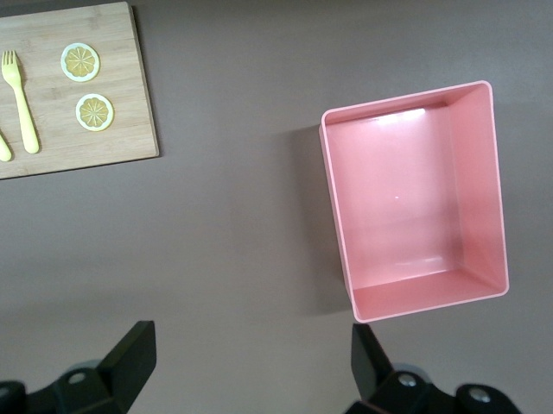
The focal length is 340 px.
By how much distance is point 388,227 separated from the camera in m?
0.587

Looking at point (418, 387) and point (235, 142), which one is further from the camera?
point (235, 142)

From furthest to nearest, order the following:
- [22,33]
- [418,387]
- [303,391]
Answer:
[303,391] > [22,33] > [418,387]

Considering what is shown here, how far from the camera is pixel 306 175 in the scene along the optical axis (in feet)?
1.879

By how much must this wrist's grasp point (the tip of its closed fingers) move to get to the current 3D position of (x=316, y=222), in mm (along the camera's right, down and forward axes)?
(77, -34, 421)

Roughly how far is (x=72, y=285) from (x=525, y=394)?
877mm

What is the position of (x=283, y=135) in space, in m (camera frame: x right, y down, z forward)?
(0.009, -0.122, 0.562)

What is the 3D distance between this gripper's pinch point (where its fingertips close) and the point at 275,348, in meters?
0.497

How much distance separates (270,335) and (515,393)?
1.610ft

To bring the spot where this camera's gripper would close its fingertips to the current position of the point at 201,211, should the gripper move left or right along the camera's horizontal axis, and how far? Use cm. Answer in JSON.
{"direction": "left", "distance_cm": 12.2}

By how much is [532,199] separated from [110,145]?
734 mm

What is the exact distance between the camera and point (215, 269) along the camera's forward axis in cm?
59.4

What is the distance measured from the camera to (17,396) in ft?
0.318

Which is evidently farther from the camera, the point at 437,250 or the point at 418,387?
the point at 437,250

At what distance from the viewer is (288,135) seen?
1.845 feet

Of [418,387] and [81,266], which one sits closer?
[418,387]

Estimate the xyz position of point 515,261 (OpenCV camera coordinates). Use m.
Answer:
(0.431, 0.097, 0.603)

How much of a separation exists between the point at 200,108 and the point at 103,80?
158 millimetres

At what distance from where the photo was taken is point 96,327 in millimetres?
605

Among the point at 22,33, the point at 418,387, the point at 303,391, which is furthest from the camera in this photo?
the point at 303,391

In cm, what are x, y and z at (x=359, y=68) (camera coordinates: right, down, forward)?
(13.2, -23.1, 54.8)

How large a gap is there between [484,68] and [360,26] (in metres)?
0.219

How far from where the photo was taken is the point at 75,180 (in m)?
0.566

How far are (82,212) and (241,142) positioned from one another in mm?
301

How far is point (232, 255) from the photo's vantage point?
591 mm

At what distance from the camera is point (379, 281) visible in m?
0.601

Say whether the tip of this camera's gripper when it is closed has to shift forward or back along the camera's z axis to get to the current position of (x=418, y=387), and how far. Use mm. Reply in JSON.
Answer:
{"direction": "back", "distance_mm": 64}
